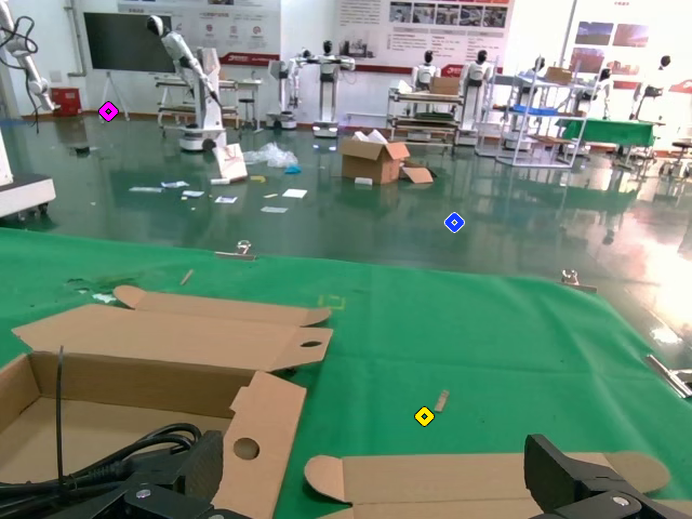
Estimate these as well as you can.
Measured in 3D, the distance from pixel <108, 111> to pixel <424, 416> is 6.95 m.
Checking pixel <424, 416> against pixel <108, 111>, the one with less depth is pixel <424, 416>.
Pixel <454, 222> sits 3.24 m from the camera.
